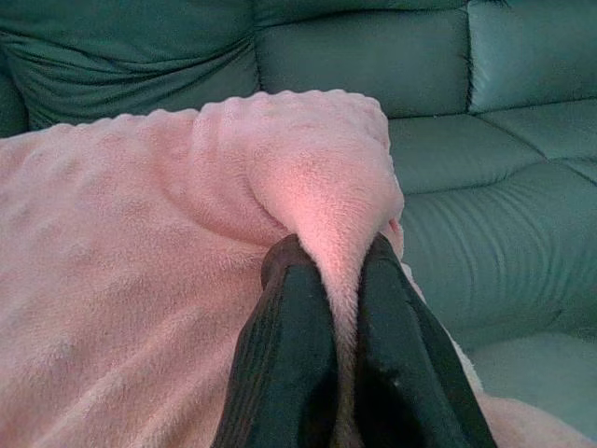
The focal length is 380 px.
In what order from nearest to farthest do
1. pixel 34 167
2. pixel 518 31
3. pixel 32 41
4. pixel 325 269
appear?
pixel 325 269 < pixel 34 167 < pixel 32 41 < pixel 518 31

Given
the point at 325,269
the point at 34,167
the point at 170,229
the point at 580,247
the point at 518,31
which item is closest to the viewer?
the point at 325,269

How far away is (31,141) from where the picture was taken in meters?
0.151

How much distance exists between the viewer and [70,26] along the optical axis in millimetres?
731

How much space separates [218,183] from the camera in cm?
12.2

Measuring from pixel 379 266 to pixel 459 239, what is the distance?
0.563 meters

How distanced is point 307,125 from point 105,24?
2.641 feet

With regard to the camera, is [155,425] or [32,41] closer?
[155,425]

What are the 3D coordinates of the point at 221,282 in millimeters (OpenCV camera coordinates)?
(-21, 17, 101)

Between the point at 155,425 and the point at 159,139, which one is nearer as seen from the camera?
the point at 155,425

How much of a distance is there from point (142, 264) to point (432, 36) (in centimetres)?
97.6

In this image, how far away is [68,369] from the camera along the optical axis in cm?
8.6

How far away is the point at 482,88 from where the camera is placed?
0.932 meters

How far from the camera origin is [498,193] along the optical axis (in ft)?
2.184

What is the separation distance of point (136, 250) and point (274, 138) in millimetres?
52

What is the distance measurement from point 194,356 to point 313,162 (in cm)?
5.3

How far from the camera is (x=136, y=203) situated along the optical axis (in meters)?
0.120

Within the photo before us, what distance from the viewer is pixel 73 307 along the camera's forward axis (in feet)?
0.313

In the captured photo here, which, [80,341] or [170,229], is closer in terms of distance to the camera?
[80,341]

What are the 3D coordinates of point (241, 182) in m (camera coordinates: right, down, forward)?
(-0.018, -0.011, 0.118)

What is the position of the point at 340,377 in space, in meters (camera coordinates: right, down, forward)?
(0.007, 0.027, 0.065)

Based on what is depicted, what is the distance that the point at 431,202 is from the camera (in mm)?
652

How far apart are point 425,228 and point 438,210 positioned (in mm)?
55
